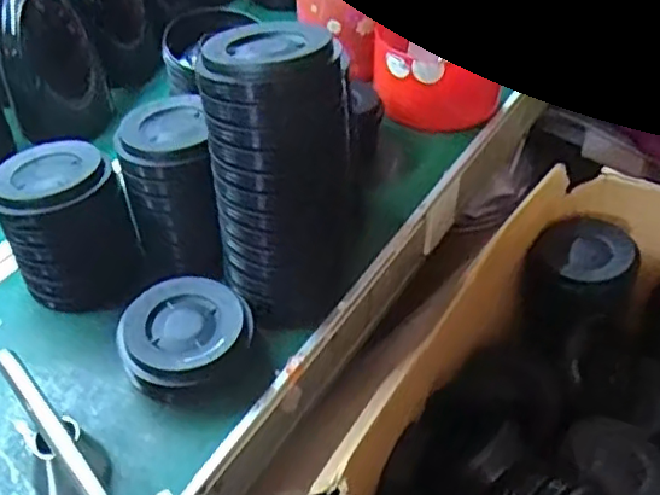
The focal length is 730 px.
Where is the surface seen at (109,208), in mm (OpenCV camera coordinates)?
(-222, -39, 720)

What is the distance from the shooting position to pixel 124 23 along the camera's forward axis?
1043 mm

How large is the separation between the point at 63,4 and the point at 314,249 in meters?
0.491

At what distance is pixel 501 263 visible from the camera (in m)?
0.882

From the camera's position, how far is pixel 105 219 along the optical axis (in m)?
0.724

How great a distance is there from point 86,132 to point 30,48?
0.141m

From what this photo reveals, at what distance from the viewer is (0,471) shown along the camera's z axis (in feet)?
1.964

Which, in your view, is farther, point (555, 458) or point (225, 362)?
point (555, 458)

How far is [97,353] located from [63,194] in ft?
0.521

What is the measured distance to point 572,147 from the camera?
4.633 ft

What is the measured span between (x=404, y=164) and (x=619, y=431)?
15.68 inches

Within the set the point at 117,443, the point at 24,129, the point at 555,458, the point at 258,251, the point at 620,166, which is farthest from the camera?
the point at 620,166

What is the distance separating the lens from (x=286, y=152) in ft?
2.113

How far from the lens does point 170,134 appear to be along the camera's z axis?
730mm

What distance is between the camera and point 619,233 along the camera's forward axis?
0.942 metres

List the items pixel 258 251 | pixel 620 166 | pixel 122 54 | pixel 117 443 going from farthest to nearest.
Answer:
1. pixel 620 166
2. pixel 122 54
3. pixel 258 251
4. pixel 117 443

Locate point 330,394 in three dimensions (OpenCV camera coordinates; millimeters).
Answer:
(-1, 178, 879)

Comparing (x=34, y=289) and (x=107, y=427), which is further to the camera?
(x=34, y=289)

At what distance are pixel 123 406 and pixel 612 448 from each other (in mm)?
545

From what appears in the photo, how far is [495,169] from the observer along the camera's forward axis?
1.314m

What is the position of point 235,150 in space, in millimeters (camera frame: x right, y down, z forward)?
(-85, -87, 649)

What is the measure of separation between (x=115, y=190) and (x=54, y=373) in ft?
0.613

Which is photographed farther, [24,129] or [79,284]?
[24,129]
